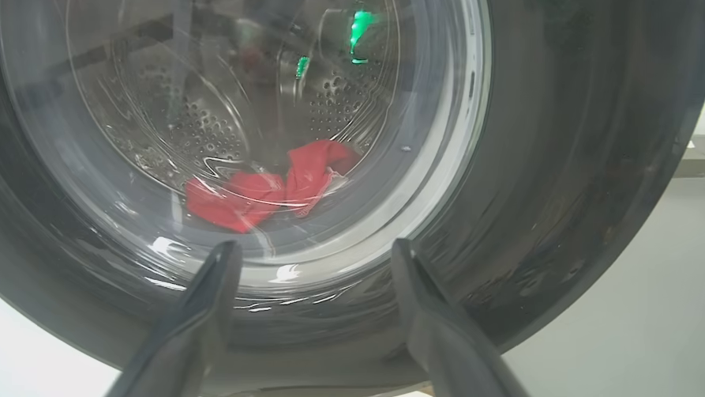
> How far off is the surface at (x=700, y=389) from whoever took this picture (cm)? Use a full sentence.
The estimated depth of the surface at (x=700, y=389) from the camera is 61.5 cm.
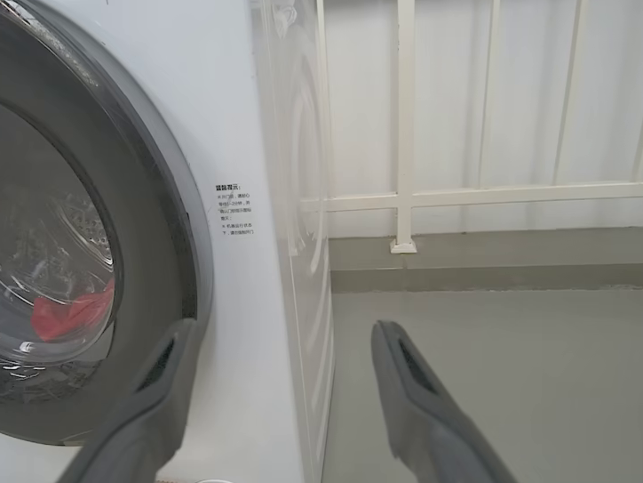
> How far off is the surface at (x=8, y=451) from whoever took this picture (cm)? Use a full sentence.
The estimated depth of the surface at (x=8, y=451) from the camera is 52.2 cm.
